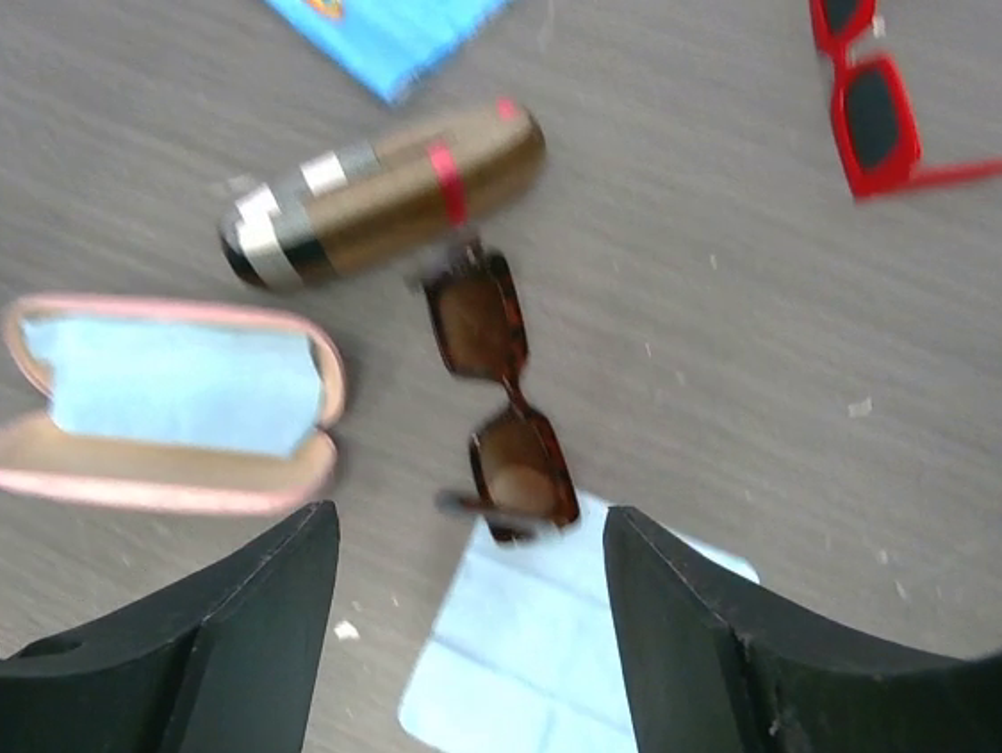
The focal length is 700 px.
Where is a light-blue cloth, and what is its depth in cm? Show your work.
Pixel: (134, 379)
Edge pixels: (51, 371), (321, 398)
Apparent span = sqrt((321 - 51)^2 + (398 - 371)^2) = 271 px
Real span ≈ 13.3 cm
Distance = focal length * real span / apparent span = 700 * 13.3 / 271 = 34.4 cm
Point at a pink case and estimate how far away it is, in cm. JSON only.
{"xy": [31, 455], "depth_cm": 31.8}
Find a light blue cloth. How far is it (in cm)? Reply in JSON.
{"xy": [387, 43], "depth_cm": 37.6}
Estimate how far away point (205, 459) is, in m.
0.335
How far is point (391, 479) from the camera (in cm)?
34.6
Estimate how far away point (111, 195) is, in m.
0.378
